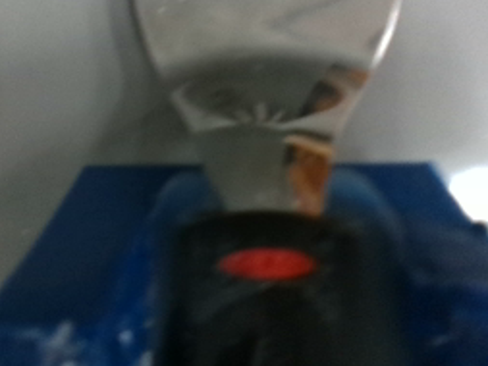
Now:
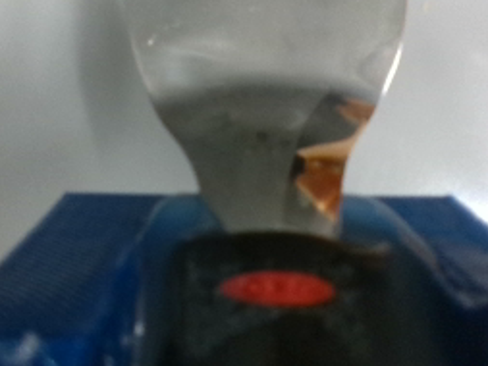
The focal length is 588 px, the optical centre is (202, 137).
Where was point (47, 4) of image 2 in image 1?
out of view
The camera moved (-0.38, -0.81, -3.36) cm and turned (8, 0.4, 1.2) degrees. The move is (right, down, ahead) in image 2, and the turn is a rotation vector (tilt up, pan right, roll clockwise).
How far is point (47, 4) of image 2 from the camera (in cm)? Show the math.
Same point in image 1: out of view, so can't triangulate
Depth by eye: about 39.4 cm
